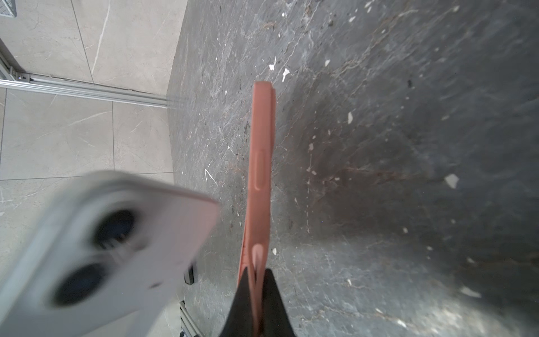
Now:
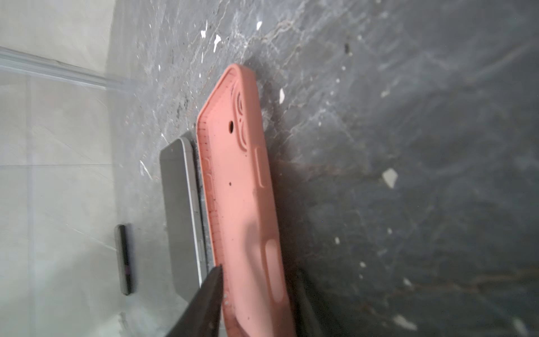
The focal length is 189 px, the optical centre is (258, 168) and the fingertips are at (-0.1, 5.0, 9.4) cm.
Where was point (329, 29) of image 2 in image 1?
[394, 68]
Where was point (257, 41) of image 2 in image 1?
[325, 75]
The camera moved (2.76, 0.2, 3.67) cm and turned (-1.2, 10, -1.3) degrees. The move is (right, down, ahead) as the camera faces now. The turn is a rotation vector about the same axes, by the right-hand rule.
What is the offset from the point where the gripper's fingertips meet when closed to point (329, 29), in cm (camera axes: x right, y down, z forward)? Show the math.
Same point in image 1: (394, 68)
Lens distortion: small
With the camera's turn undone = (394, 68) rotated by (1.2, -10, 1.3) degrees = (352, 76)
Parallax in y = 76 - 29 = 47 px
Pixels from centre = 76 - 168 = -92 px
Depth = (focal length × move down - pixels from centre × move ahead) / parallax = (189 × 0.2 - (-92) × 3.67) / 47 = (37.8 - (-337.64)) / 47 = 375.44 / 47 = 8.0 cm
Right of the camera ≈ 3.1 cm
Down from the camera ≈ -5.5 cm
From the fingertips = (right, down, depth) - fingertips = (3.1, -5.5, 8.0) - (-0.1, 5.0, 9.4) = (3.2, -10.5, -1.4) cm
Between the fingers? no
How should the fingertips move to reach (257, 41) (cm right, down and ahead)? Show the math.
Same point in image 1: (325, 75)
Lens distortion: small
With the camera's turn undone = (325, 75) rotated by (1.2, -10, 1.3) degrees = (292, 76)
Parallax in x = 292 - 257 = 35 px
Pixels from centre = 292 - 258 = 34 px
Depth = (focal length × move right - pixels from centre × move ahead) / parallax = (189 × 2.76 - 34 × 3.67) / 35 = (521.64 - 124.78) / 35 = 396.86 / 35 = 11.3 cm
Right of the camera ≈ 0.0 cm
Down from the camera ≈ -7.1 cm
From the fingertips = (right, down, depth) - fingertips = (0.0, -7.1, 11.3) - (-0.1, 5.0, 9.4) = (0.1, -12.1, 1.9) cm
Between the fingers? no
